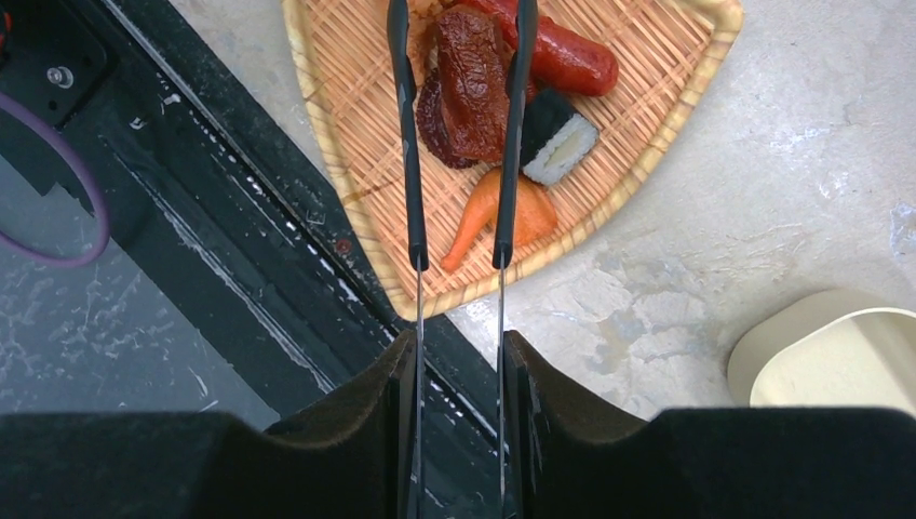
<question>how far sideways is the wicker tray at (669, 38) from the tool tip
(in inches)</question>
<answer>4.1 right</answer>
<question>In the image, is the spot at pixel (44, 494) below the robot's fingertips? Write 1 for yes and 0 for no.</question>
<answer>1</answer>
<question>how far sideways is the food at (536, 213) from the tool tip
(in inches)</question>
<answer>1.6 right</answer>
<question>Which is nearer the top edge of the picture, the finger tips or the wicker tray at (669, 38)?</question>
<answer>the wicker tray at (669, 38)</answer>
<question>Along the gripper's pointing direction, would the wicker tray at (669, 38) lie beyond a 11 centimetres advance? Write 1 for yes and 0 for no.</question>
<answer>1</answer>
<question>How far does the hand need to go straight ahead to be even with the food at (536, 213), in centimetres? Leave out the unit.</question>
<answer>11.6</answer>
